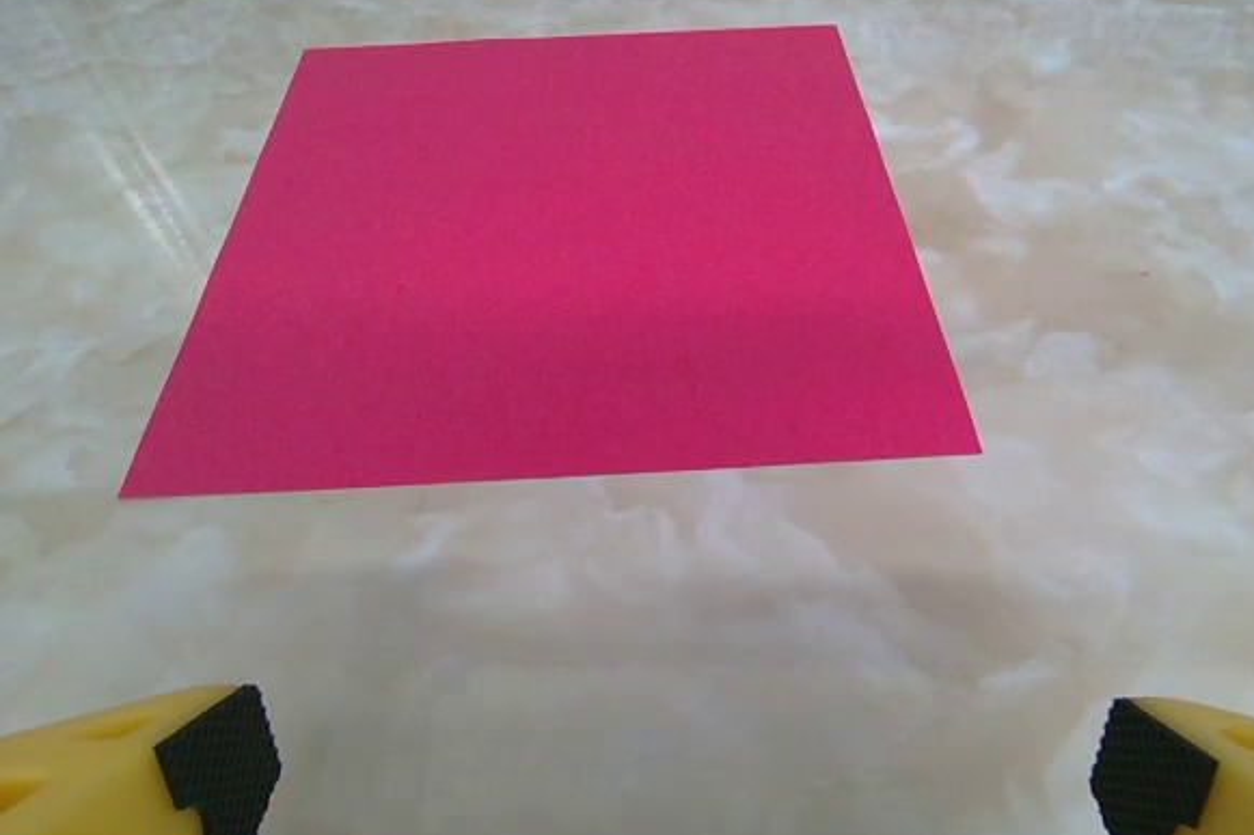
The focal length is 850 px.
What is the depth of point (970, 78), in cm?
28.0
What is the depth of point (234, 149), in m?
0.265
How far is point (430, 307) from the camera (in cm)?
21.9
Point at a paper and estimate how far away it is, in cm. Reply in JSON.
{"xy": [540, 257], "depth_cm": 23.0}
